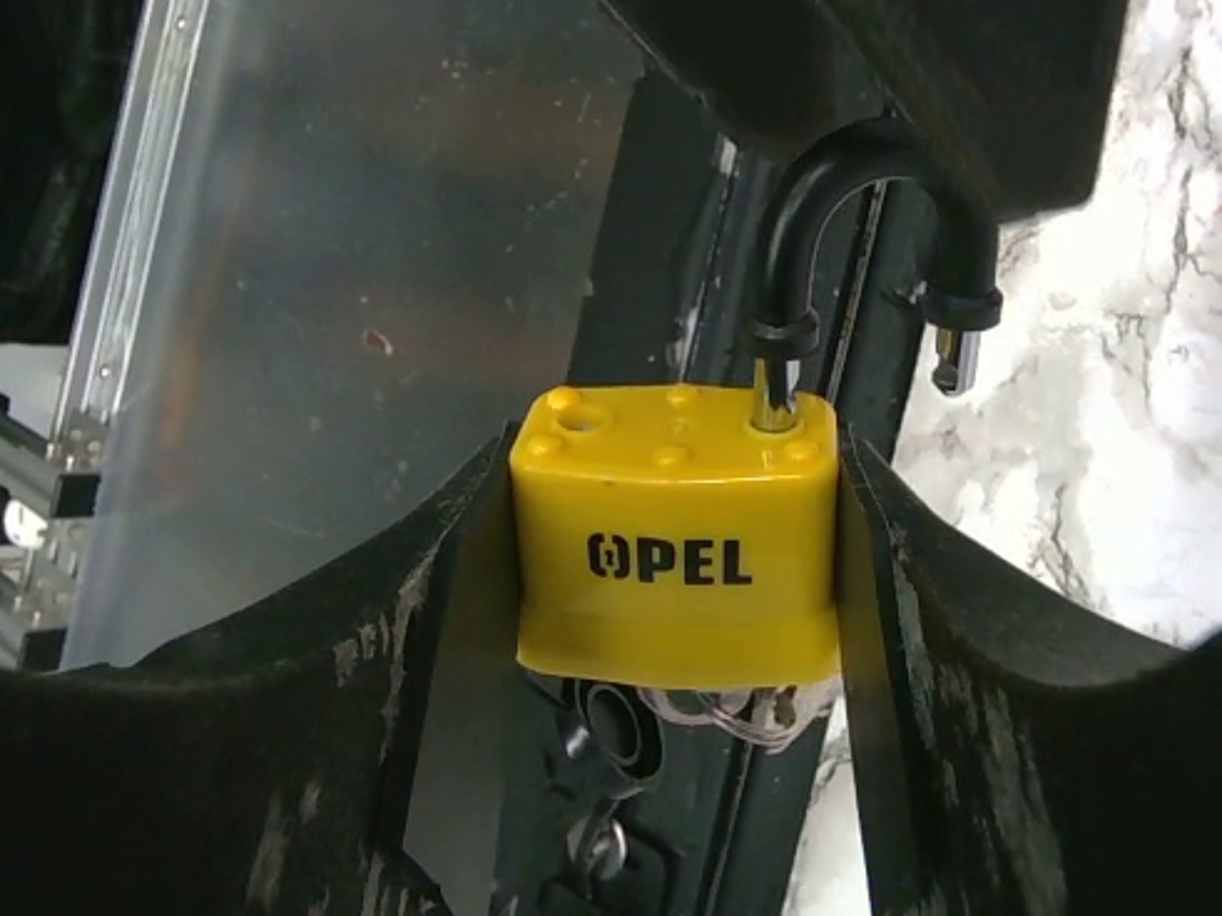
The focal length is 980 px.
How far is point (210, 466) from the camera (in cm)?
59.3
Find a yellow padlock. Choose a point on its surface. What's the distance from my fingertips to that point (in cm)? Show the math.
Where the fingertips would meet: at (683, 466), depth: about 14.9 cm
Yellow padlock: at (675, 523), depth: about 12.4 cm
Ahead = object depth - fingertip depth = 12.4 - 14.9 = -2.5 cm
Right of the fingertips: about 0.0 cm
Down from the fingertips: about 0.4 cm
Total distance = sqrt(ahead^2 + right^2 + down^2) = sqrt((-2.5)^2 + 0.0^2 + 0.4^2) = 2.5 cm
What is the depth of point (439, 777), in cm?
9.2
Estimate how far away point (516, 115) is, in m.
0.480
